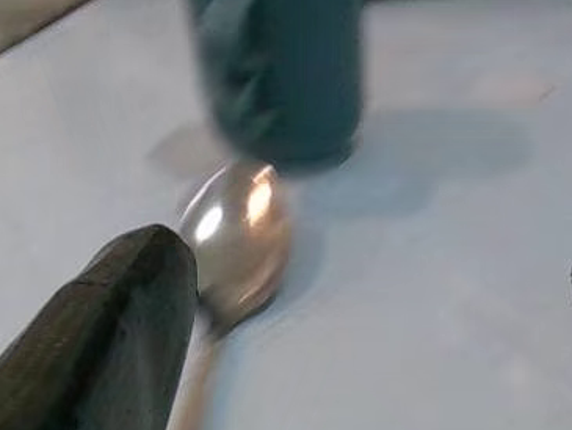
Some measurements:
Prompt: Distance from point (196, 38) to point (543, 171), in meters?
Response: The distance of point (543, 171) from point (196, 38) is about 0.156 m.

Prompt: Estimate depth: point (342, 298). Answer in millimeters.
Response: Looking through the camera, point (342, 298) is about 206 mm away.

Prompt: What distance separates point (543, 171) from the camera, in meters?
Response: The z-distance from the camera to point (543, 171) is 0.266 m.

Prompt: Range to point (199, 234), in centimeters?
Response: The camera sees point (199, 234) at a depth of 21.7 cm.

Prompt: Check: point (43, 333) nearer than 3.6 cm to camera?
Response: No

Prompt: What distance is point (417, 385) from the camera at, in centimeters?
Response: Along the camera's viewing axis, point (417, 385) is 17.0 cm out.

